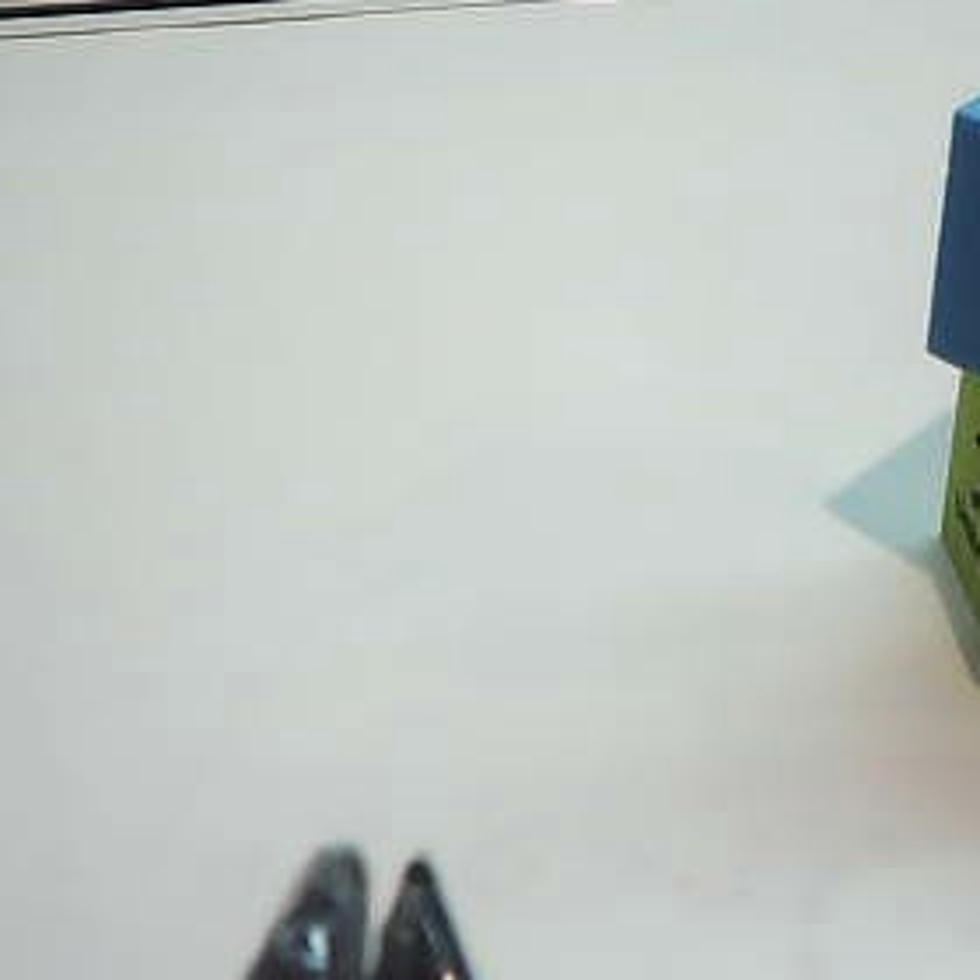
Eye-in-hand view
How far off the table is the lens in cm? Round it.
22 cm
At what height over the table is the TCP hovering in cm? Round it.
14 cm
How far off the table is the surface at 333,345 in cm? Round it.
0 cm
